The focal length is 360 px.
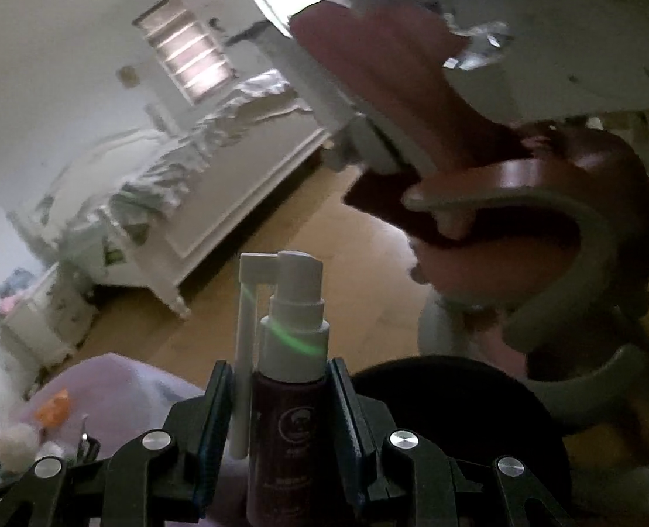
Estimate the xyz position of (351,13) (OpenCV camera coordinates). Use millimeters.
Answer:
(45, -310, 370)

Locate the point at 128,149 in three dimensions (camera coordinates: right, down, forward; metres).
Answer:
(-1.988, -1.229, 3.222)

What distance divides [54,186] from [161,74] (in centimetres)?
178.9

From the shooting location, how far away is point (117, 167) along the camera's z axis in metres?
3.107

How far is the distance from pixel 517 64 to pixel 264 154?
205.9 cm

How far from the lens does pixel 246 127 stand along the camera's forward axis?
2.002 m

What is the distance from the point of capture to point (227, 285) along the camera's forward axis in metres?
1.768

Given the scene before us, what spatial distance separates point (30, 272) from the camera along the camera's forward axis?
2382 millimetres

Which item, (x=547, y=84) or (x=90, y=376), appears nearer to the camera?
(x=547, y=84)

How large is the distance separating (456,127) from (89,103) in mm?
3925

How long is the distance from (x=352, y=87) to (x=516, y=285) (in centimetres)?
29.3

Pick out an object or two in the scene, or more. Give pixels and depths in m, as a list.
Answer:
- orange scrap [52, 405]: 0.347 m
- purple spray bottle [284, 422]: 0.099 m

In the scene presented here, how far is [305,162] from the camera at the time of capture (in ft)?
8.583

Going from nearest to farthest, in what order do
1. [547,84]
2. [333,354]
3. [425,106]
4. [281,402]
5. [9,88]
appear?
[281,402]
[547,84]
[425,106]
[333,354]
[9,88]

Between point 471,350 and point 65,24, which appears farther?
point 65,24

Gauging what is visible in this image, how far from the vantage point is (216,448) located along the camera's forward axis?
0.263ft

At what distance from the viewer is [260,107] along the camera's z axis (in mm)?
2081

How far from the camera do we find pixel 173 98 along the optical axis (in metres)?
3.589
